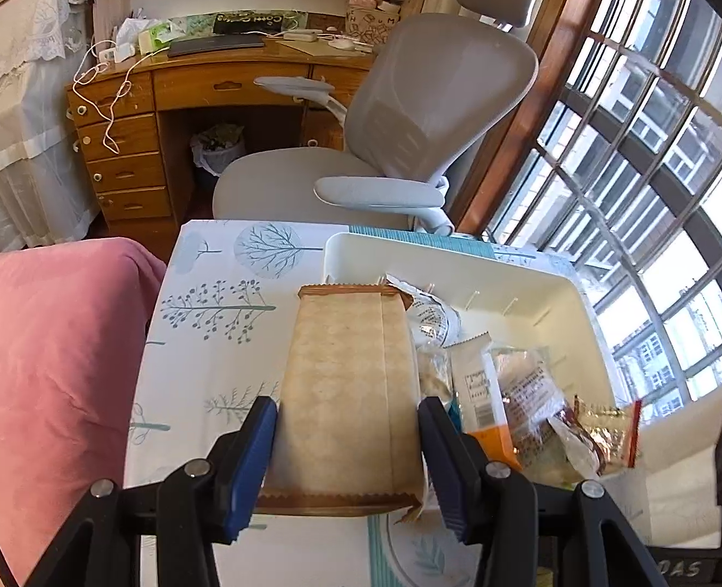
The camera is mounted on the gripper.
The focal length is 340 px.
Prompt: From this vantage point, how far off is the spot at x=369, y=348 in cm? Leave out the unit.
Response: 13.5

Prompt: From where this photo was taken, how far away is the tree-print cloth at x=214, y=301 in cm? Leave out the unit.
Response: 34.7

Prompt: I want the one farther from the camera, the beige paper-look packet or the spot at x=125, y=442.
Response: spot at x=125, y=442

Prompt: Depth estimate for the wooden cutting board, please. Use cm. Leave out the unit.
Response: no wooden cutting board visible

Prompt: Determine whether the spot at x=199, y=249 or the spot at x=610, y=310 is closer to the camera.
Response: spot at x=199, y=249

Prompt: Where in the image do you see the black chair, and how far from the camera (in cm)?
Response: black chair not visible

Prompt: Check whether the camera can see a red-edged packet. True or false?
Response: true

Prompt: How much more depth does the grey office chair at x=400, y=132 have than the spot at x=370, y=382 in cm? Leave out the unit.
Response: 61.4

